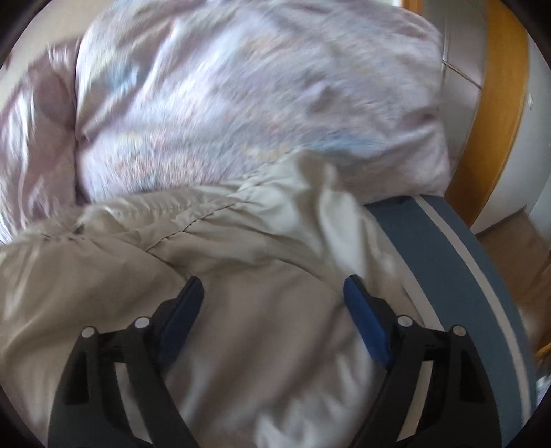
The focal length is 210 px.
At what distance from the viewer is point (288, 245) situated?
0.493 feet

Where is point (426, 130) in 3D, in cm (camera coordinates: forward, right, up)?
(19.1, 18.8, 11.6)

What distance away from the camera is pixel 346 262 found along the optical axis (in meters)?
0.137

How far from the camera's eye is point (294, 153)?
0.550 feet

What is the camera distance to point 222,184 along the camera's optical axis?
0.183 m

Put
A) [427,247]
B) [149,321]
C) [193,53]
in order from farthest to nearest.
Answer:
1. [427,247]
2. [193,53]
3. [149,321]

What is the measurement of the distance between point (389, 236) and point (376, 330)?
0.589 ft

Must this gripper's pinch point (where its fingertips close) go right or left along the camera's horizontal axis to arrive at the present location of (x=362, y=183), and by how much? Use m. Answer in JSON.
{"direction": "right", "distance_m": 0.090}

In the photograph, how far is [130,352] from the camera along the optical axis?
0.050 metres

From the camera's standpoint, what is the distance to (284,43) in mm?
126

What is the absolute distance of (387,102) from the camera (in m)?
0.160

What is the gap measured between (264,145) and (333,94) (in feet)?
0.247

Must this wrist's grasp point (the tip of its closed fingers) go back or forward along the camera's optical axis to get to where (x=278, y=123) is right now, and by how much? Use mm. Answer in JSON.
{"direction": "forward", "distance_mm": 26}

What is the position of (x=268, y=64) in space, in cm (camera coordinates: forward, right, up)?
(13.4, -0.5, 12.8)

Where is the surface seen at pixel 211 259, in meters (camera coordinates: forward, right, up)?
(0.138, -0.043, -0.024)

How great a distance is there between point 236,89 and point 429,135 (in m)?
0.232

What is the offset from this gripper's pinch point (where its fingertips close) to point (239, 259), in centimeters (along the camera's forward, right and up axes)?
(1.1, -2.5, 1.3)

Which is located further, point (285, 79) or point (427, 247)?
point (427, 247)

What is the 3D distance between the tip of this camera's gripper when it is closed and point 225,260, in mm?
38

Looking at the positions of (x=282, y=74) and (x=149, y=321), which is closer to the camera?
(x=149, y=321)

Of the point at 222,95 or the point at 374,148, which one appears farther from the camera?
the point at 374,148

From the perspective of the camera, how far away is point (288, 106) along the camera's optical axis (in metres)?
0.149

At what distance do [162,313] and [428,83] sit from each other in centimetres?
31.6

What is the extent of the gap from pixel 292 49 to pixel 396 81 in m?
0.111

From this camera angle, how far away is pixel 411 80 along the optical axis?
0.151 m

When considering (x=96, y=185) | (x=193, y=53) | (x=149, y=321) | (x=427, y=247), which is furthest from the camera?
(x=427, y=247)

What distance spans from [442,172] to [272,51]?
0.275 m
